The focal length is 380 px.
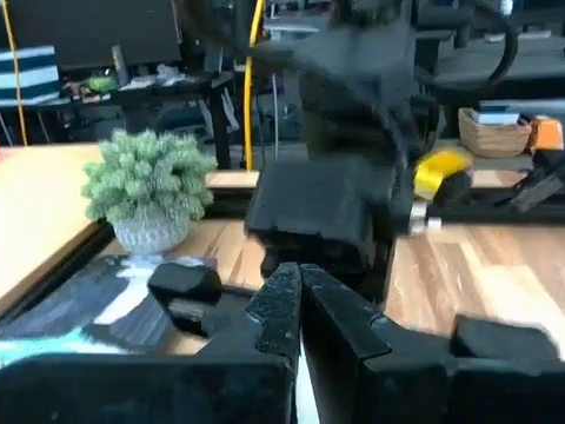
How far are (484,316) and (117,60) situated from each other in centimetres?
218.0

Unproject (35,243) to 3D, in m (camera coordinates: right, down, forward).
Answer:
(-0.348, 0.044, 0.509)

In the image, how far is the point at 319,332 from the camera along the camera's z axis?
8.0 centimetres

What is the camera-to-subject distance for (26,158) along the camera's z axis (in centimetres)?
89.8

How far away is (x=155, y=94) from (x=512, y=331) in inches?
74.20

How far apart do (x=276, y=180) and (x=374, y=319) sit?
10.0cm

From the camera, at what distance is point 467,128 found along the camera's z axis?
2.639m

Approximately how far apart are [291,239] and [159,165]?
29.2cm

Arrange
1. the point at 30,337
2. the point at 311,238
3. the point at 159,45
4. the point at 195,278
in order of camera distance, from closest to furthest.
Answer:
the point at 311,238, the point at 195,278, the point at 30,337, the point at 159,45

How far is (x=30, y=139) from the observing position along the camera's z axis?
80.64 inches

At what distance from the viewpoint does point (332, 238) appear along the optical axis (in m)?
0.147

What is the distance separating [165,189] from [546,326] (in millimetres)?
372

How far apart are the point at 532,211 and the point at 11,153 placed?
1.138m

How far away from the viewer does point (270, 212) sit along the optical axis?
158 mm

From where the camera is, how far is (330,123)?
19.4 centimetres

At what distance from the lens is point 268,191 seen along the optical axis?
16.3 centimetres

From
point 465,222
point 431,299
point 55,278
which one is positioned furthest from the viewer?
point 465,222

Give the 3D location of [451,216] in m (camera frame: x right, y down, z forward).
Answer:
(0.205, 0.005, 0.481)

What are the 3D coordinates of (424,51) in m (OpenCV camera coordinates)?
(0.274, -0.312, 0.762)

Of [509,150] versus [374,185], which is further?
[509,150]

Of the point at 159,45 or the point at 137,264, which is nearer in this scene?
the point at 137,264

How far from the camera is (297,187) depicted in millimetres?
159
